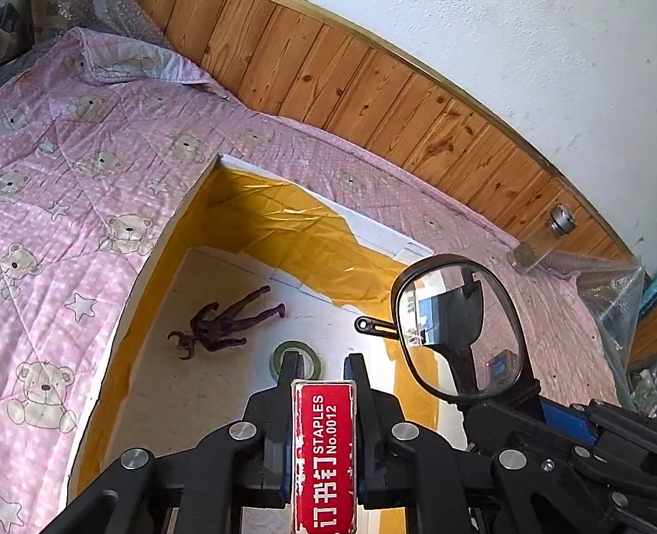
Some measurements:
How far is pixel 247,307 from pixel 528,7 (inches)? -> 27.5 inches
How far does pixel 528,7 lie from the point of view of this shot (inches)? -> 17.4 inches
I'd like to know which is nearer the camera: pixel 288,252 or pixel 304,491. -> Pixel 304,491
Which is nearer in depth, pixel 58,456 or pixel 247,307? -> Pixel 58,456
